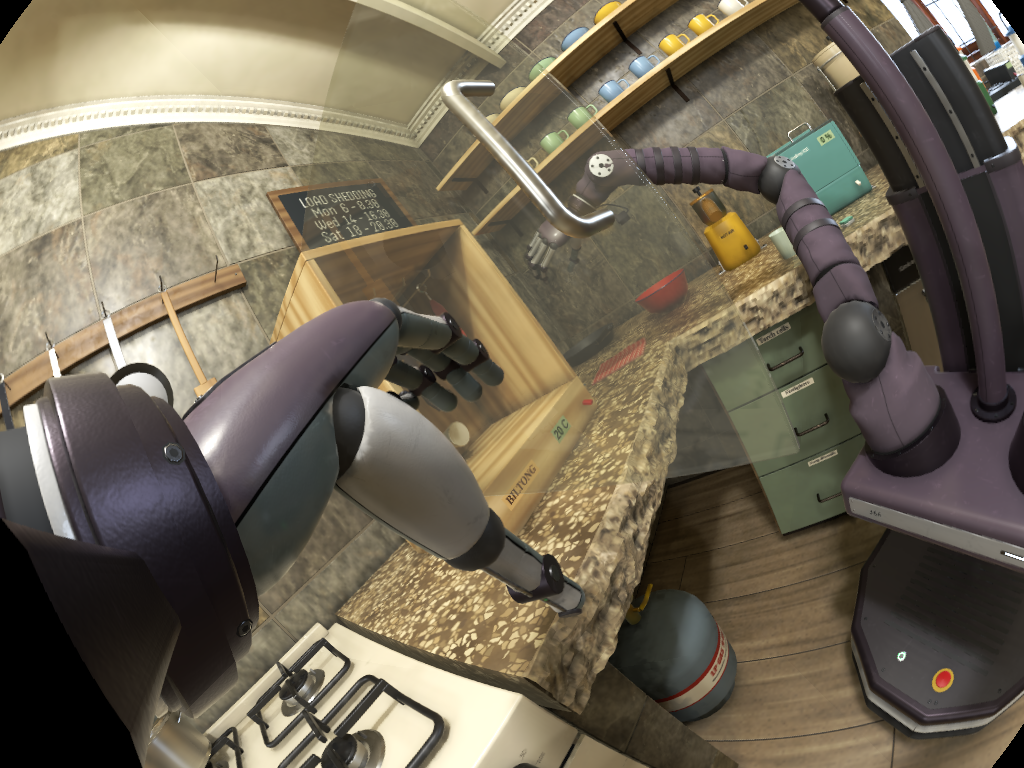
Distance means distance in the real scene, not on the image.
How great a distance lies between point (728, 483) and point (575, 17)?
2227mm

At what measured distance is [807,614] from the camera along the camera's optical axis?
692mm

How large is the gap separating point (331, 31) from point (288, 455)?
1670 millimetres

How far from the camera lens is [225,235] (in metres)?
0.78

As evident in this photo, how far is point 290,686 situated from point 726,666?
93.7 centimetres

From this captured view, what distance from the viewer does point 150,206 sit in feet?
2.00

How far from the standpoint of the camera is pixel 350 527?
0.75 metres

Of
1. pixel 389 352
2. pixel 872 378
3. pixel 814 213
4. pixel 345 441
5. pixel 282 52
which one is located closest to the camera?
pixel 345 441

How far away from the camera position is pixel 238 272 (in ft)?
2.50

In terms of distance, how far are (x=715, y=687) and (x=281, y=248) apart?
1.67 m

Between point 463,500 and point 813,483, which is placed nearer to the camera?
point 463,500

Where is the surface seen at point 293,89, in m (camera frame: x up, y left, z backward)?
(1.201, 0.891, -0.981)

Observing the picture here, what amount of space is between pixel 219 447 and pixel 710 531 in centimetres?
168.3

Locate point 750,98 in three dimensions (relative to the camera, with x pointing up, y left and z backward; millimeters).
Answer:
(1081, -903, -896)

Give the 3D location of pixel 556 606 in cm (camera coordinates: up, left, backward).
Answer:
(-9.0, -1.8, -13.0)

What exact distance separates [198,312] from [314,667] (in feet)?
2.72

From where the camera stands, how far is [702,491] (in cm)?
160.4

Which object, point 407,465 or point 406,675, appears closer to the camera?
point 407,465

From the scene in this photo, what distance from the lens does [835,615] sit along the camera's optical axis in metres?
0.61

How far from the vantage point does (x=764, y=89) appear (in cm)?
84.6

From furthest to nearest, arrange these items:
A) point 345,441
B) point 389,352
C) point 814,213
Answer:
point 814,213, point 389,352, point 345,441

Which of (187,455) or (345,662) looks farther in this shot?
(345,662)

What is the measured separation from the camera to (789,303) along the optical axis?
0.67m
